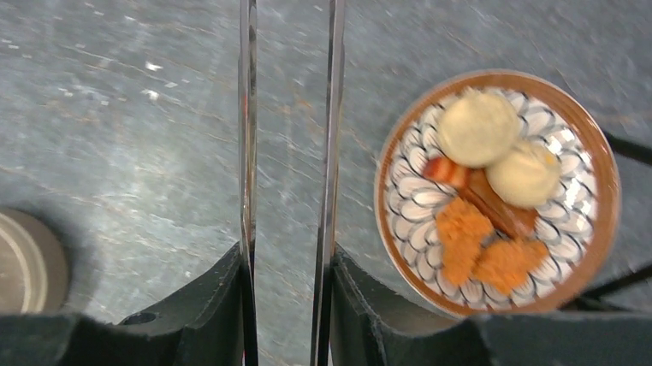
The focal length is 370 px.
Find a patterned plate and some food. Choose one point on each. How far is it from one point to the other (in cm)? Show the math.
Patterned plate: pixel (576, 226), depth ≈ 31.8 cm
Food: pixel (523, 175), depth ≈ 28.4 cm
Gap in the image plane ≈ 7.9 cm
Depth gap = 31.8 - 28.4 = 3.4 cm
Straight-line distance = √(gap in the image plane² + depth gap²) = √(7.9² + 3.4²) = 8.6 cm
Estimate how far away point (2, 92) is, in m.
0.31
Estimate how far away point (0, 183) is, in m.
0.31
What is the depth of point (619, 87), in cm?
34.4
